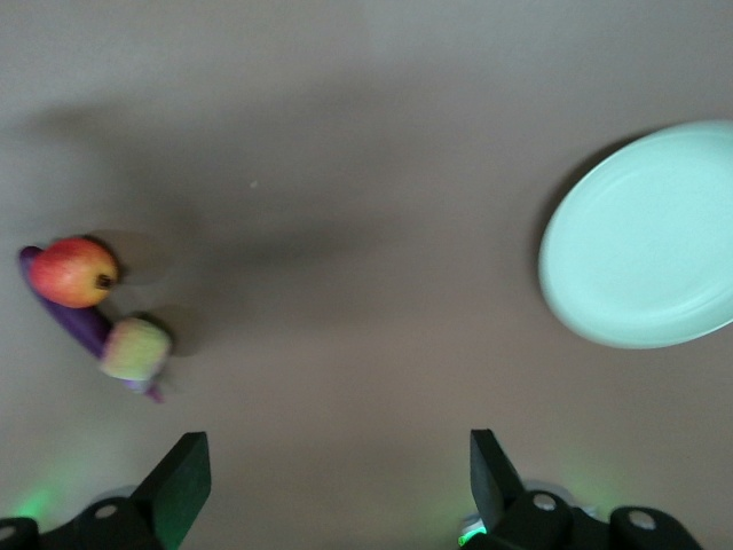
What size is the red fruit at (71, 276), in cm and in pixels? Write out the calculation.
True span ≈ 7.6 cm
Edge pixels: (55, 301), (94, 242)
Apparent span = sqrt((94 - 55)^2 + (301 - 242)^2) = 71 px
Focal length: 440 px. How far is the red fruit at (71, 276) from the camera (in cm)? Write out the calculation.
Depth = focal length * true span / apparent span = 440 * 7.6 / 71 = 47.1 cm
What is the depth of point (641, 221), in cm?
42.1
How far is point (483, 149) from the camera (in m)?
0.412
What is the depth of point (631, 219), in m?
0.421
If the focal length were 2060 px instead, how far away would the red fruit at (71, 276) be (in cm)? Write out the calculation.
Depth = focal length * true span / apparent span = 2060 * 7.6 / 71 = 220.5 cm
